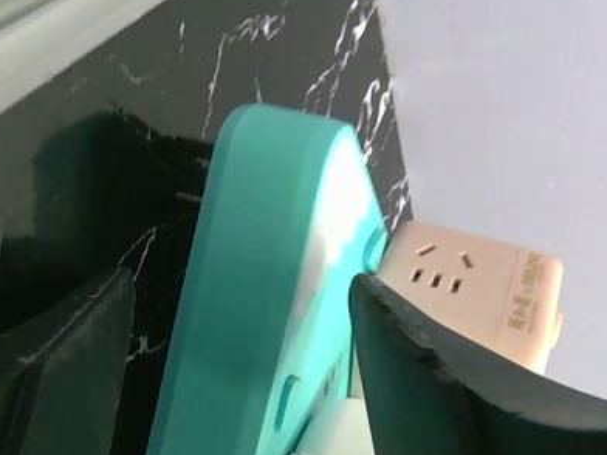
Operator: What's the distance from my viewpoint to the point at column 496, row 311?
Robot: Approx. 192 mm.
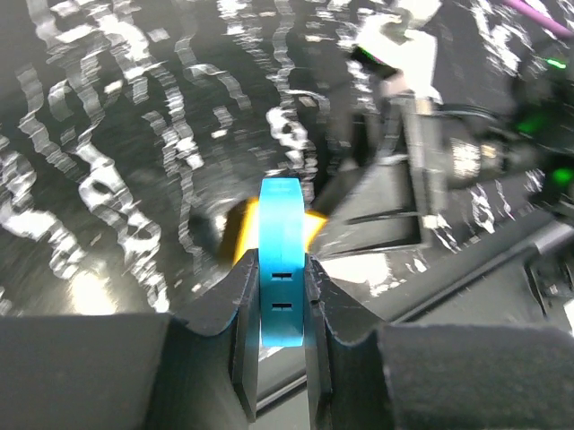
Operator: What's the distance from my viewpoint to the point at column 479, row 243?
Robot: Approx. 391 mm.
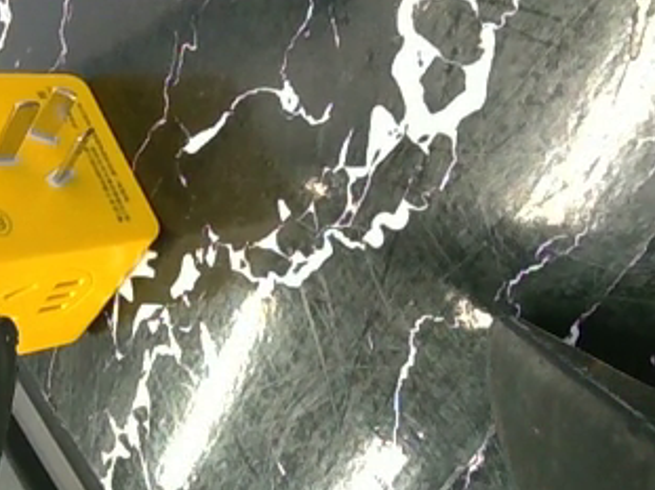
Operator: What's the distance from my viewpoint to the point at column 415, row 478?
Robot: Approx. 174 mm.
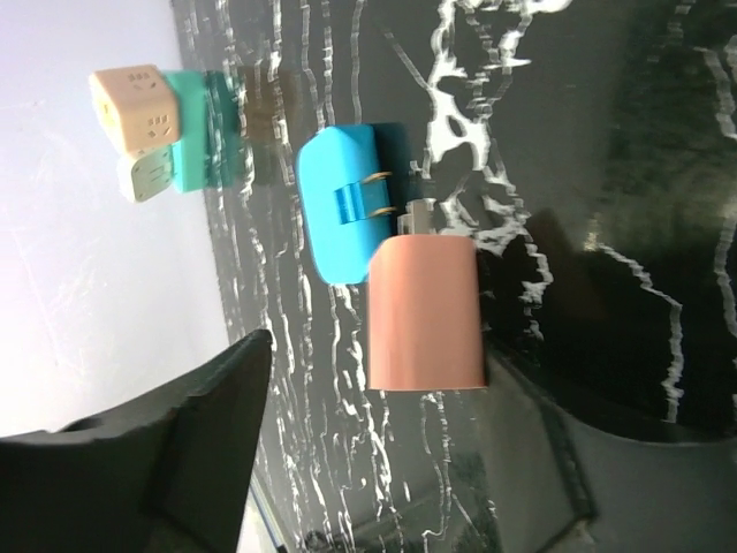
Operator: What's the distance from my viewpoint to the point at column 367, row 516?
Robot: Approx. 281 mm.
